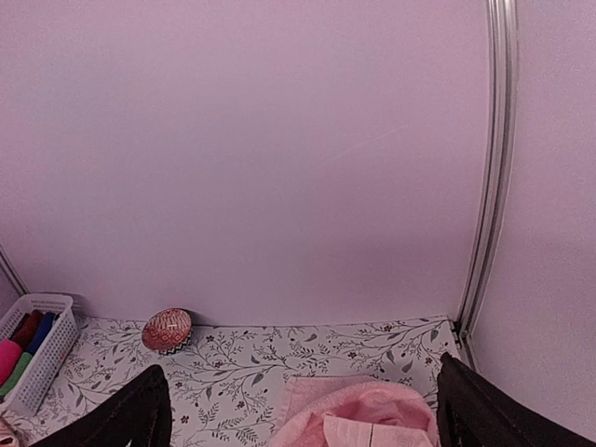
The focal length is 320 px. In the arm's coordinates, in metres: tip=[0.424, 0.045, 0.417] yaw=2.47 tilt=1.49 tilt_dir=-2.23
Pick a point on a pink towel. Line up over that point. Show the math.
Pink towel: at (326, 412)
Where the gripper would land: below the picture
Error right in the picture ≈ -0.018 m
Error up in the picture ≈ 0.144 m
Picture right, in the arm's axes = (cos(yaw), sin(yaw)) = (cos(2.47), sin(2.47)) = (-0.783, 0.622)
Picture up, in the arm's axes = (-sin(yaw), cos(yaw)) = (-0.622, -0.783)
Move = error right × picture right + error up × picture up = -0.018 × (-0.783, 0.622) + 0.144 × (-0.622, -0.783) = (-0.075, -0.124) m
Target = tip + move = (0.424, 0.045) + (-0.075, -0.124) = (0.349, -0.079) m
Length of the move = √((-0.075)² + (-0.124)²) = 0.145 m
Lined up before moving (within 0.02 m)? 0.145 ≥ 0.02, so no
